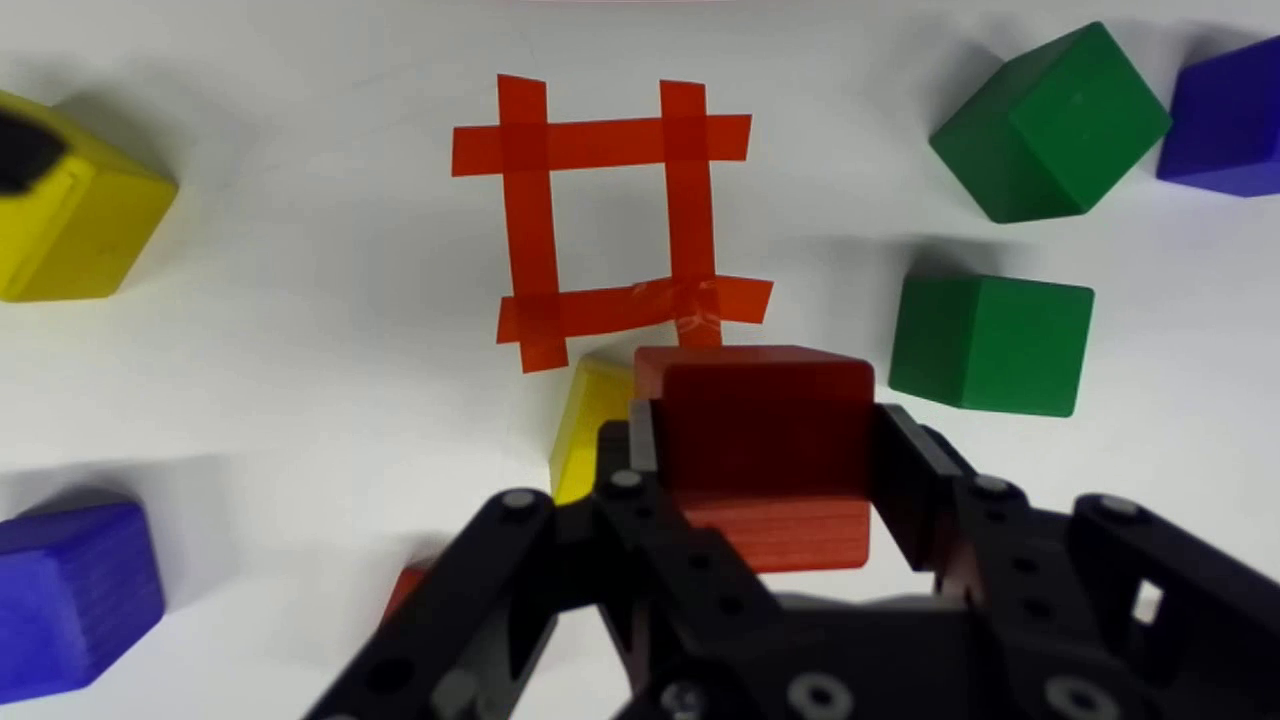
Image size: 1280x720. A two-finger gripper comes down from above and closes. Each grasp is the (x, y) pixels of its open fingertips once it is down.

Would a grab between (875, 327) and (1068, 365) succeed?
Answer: Yes

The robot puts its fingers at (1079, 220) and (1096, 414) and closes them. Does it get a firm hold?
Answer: No

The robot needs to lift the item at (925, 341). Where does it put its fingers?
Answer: [[969, 239], [988, 437]]

